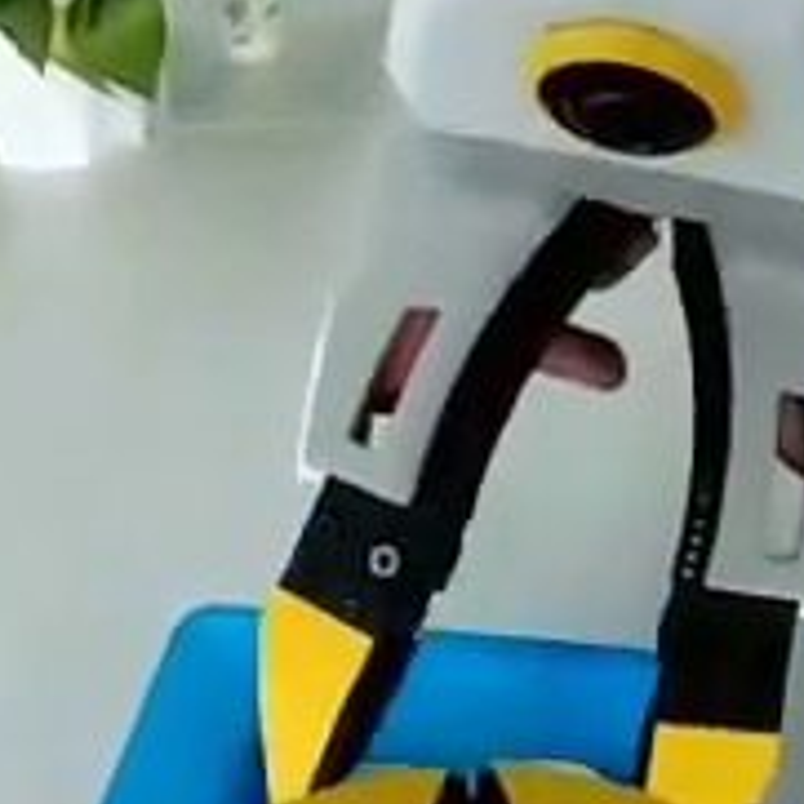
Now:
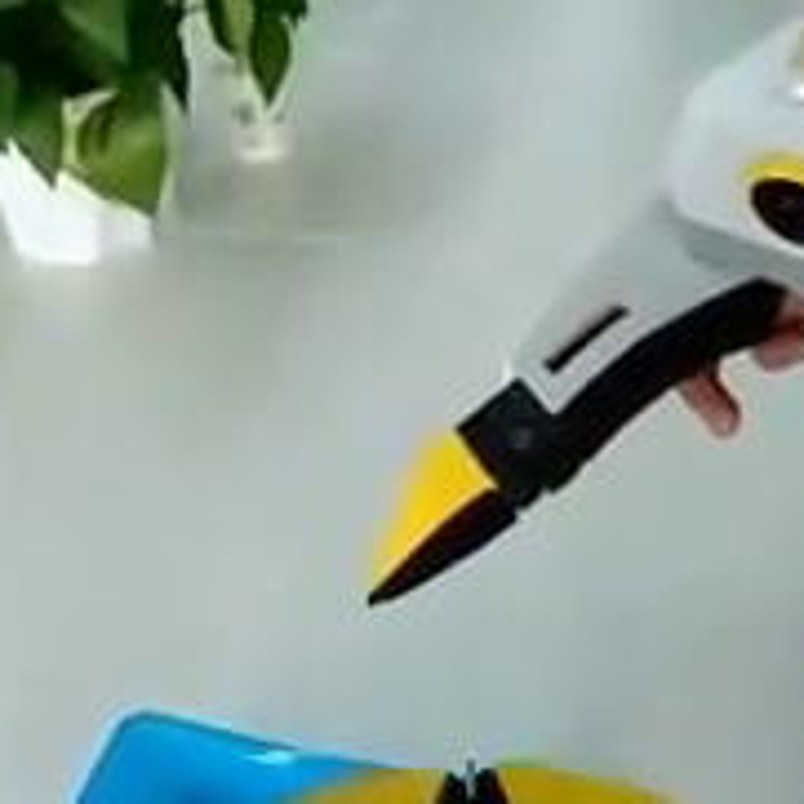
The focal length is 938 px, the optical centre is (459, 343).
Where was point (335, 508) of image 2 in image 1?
hidden
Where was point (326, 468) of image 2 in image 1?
hidden
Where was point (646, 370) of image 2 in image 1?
moved
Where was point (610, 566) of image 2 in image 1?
hidden
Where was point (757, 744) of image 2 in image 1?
out of view
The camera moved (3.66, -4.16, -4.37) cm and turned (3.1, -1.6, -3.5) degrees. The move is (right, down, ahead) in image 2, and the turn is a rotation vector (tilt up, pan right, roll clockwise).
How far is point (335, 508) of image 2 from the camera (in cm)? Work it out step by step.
Same point in image 1: hidden, so can't triangulate
Depth ≈ 41.9 cm
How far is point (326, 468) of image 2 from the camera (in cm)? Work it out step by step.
Same point in image 1: hidden, so can't triangulate
Depth ≈ 44.4 cm
